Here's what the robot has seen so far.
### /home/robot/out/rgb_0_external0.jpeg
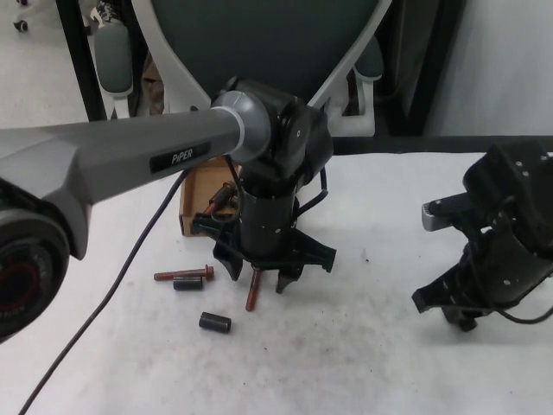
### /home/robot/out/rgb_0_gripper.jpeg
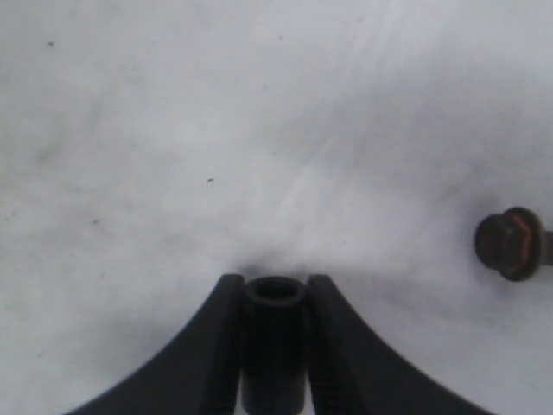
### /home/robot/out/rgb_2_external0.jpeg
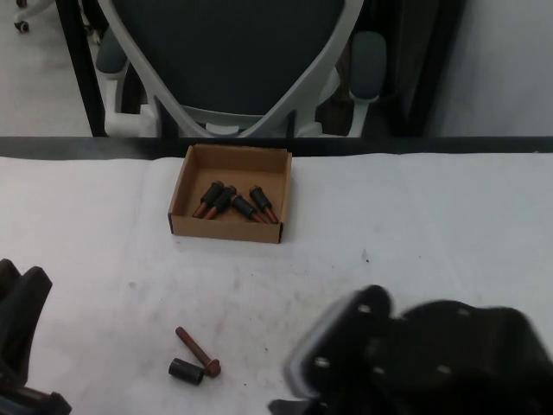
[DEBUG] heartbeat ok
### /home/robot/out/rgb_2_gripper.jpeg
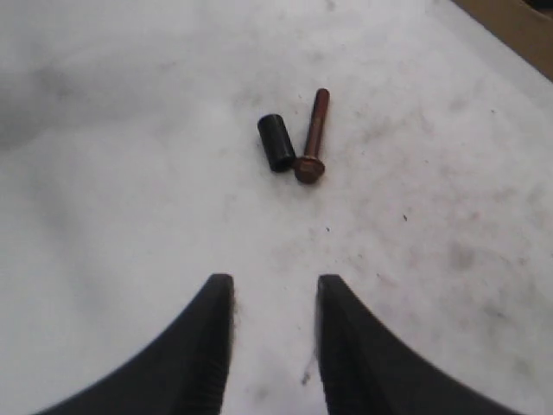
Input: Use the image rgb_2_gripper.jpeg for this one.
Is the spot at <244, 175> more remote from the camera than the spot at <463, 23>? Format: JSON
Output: {"value": false}
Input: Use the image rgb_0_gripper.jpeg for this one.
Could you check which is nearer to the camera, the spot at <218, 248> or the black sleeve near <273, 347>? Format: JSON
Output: {"value": "black sleeve near <273, 347>"}
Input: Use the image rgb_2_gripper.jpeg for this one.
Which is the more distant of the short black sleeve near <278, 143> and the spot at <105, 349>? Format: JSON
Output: {"value": "short black sleeve near <278, 143>"}
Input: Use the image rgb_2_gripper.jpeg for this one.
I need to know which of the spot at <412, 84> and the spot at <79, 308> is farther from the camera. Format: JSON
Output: {"value": "spot at <412, 84>"}
